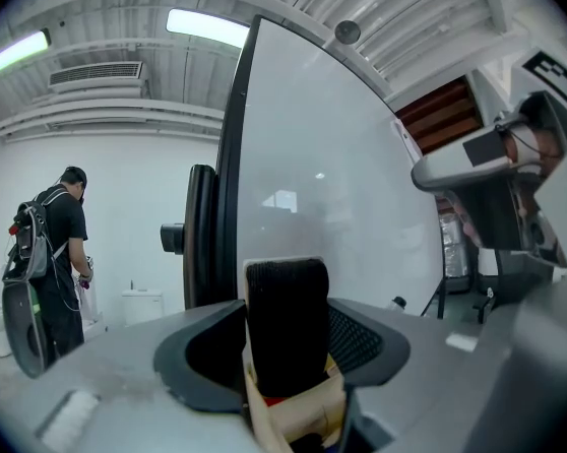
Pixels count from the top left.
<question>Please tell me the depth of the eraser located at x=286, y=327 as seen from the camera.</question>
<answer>92 mm.</answer>
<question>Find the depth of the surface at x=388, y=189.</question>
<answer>313 mm.</answer>
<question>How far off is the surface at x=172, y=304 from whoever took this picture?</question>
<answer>1319 mm.</answer>
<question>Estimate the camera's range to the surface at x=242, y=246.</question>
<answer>122 mm.</answer>
